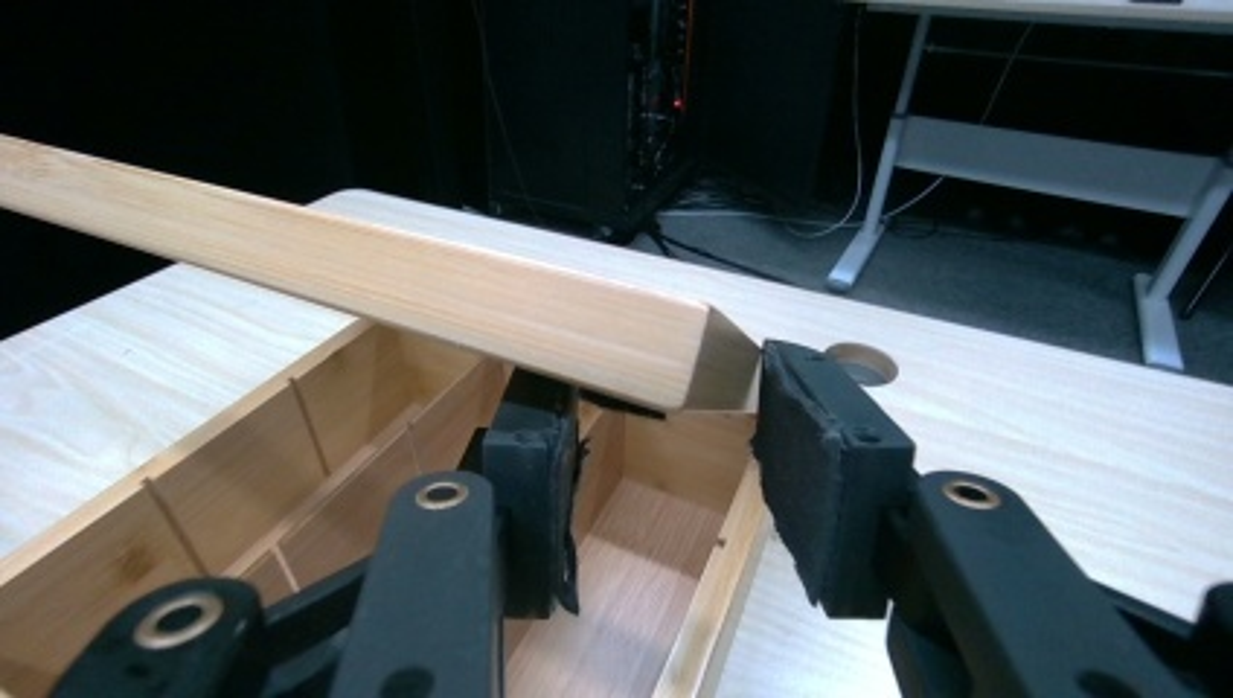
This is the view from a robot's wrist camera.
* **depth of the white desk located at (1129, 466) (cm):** 36.3
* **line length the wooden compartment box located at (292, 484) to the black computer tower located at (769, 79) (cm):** 212.0
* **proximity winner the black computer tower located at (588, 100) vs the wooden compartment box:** wooden compartment box
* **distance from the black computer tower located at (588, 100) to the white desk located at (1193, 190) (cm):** 165.4
